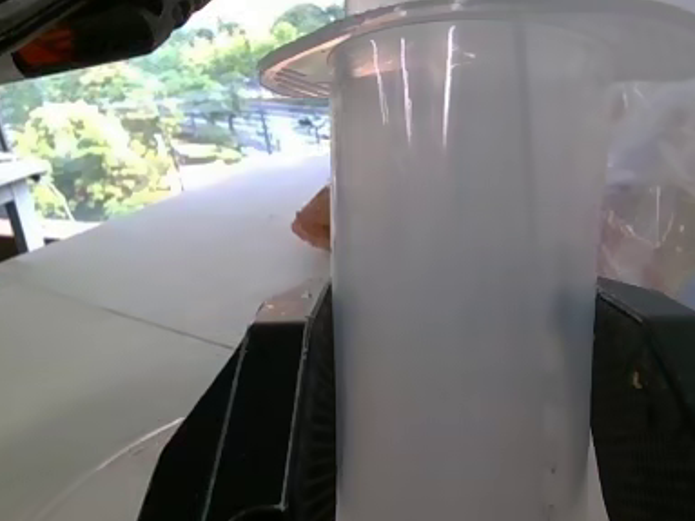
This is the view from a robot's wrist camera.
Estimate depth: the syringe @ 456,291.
Depth: 3.2 in.
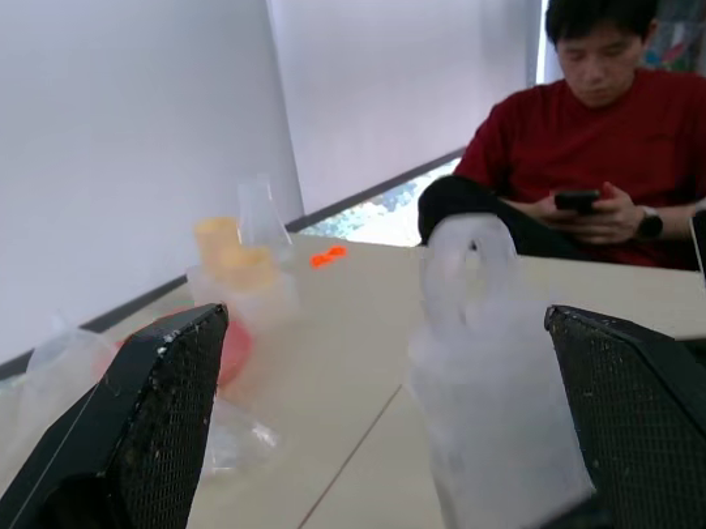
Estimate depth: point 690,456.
Depth: 2.5 in.
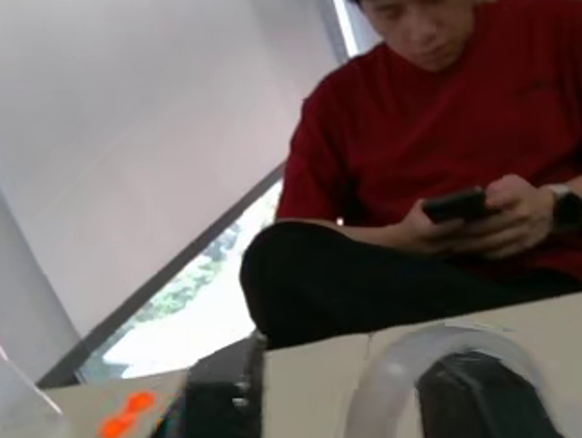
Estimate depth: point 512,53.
Depth: 41.7 in.
